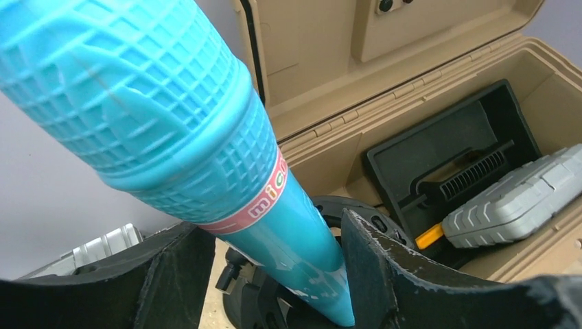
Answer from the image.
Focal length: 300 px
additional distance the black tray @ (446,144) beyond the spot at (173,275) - 37.4 centimeters
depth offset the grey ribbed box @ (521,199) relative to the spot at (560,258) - 4.5 centimeters
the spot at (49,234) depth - 37.9 centimeters
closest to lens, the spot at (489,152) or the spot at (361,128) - the spot at (361,128)
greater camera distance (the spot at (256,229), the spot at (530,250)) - the spot at (530,250)
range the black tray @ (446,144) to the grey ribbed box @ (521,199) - 15.9 centimeters
